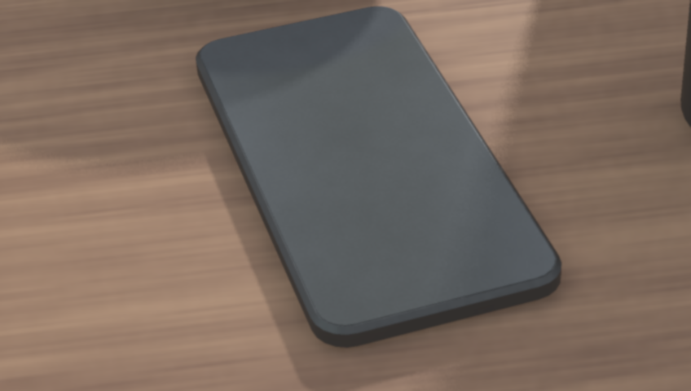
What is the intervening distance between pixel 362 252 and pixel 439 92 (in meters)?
0.08

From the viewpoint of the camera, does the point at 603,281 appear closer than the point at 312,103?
Yes

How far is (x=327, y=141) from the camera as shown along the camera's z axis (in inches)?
20.94

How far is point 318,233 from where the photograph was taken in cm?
49.8

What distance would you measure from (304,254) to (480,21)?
0.14 meters

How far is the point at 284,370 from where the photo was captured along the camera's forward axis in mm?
466

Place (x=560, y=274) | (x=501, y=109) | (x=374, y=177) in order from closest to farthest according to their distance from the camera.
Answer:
1. (x=560, y=274)
2. (x=374, y=177)
3. (x=501, y=109)

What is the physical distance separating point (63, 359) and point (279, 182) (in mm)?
88

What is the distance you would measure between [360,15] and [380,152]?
3.06 inches

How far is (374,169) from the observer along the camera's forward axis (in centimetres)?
52.0

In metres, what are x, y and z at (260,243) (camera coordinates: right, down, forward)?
(-0.025, 0.014, 0.508)

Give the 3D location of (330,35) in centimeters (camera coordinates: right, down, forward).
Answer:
(-0.5, -5.4, 57.8)

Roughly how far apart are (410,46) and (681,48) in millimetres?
92

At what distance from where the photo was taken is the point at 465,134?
0.53 m

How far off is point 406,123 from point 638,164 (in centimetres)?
7.3

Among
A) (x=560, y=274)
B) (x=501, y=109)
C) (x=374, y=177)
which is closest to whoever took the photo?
(x=560, y=274)

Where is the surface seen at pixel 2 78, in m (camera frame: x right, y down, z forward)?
(-0.117, -0.040, 0.582)

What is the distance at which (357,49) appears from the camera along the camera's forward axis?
571mm

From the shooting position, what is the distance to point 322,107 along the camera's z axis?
546 millimetres

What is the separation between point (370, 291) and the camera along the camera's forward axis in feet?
1.56

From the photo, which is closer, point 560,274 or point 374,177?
point 560,274

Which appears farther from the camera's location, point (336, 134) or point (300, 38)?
point (300, 38)

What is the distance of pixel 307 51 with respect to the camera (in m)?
0.57
